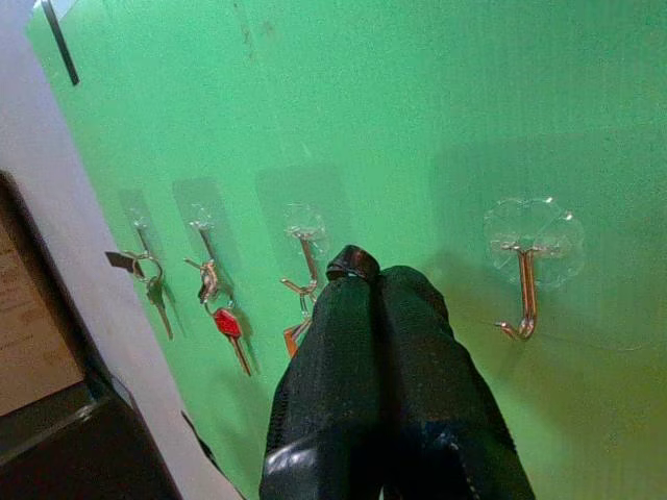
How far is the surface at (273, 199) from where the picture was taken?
That's 178 millimeters.

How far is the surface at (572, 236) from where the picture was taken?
That's 100 millimeters.

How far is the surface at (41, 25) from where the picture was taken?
That's 297 millimeters.

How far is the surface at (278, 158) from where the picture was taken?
That's 165 millimeters.

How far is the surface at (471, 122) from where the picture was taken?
That's 106 millimeters.

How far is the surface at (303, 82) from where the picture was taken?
That's 141 millimeters.

